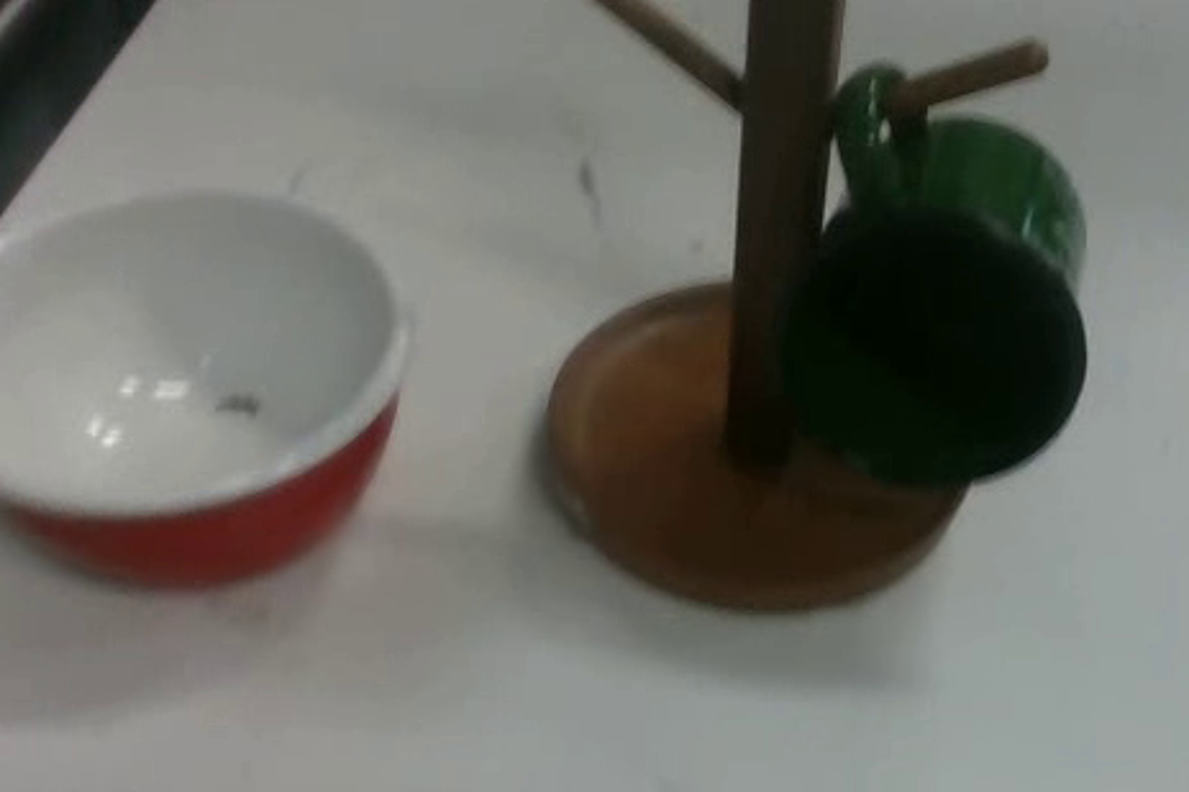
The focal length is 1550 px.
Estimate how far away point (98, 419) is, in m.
0.516
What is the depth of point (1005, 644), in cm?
50.9
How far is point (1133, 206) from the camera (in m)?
0.667
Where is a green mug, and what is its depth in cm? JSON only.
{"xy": [931, 342], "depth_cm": 45.8}
